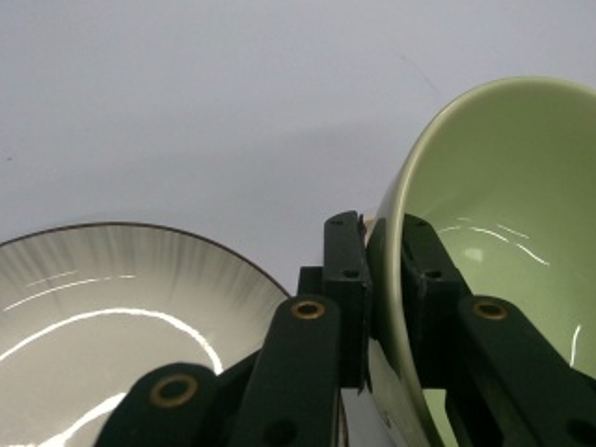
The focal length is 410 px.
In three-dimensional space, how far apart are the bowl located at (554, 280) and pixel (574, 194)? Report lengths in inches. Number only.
1.4
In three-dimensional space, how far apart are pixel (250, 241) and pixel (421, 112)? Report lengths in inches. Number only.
6.5
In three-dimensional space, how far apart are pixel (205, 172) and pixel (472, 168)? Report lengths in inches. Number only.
6.3
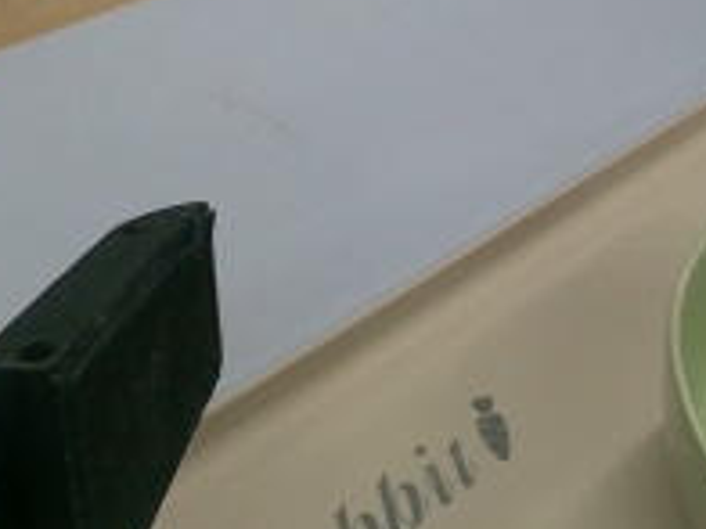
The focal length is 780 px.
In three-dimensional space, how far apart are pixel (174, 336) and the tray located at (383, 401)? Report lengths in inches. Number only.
5.8
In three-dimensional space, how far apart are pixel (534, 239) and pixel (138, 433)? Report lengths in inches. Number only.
7.9
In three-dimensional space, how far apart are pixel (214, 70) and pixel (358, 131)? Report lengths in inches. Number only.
3.0
